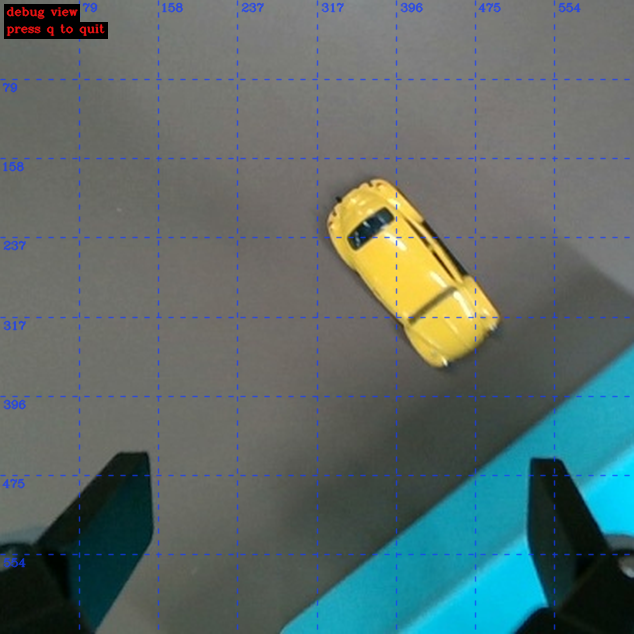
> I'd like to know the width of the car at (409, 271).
0.044 m, roughly.
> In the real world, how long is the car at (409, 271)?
I'd say 0.104 m.
